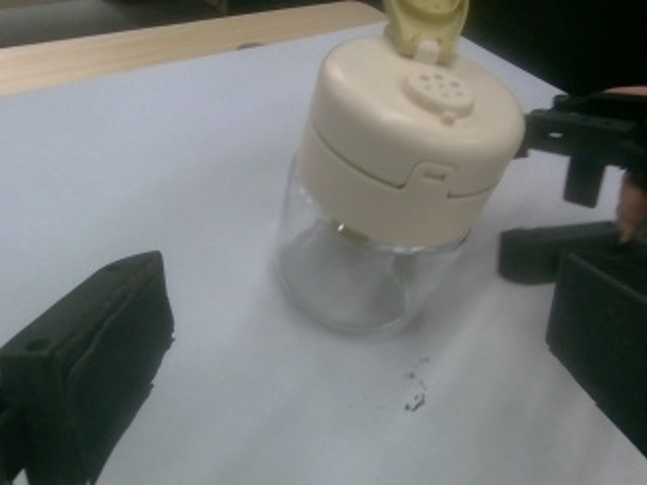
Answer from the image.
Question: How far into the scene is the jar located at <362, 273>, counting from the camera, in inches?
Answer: about 7.2 inches

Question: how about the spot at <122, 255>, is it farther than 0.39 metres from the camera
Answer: no

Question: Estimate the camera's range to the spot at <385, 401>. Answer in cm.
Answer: about 19.7 centimetres

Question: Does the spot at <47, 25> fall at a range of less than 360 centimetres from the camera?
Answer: yes

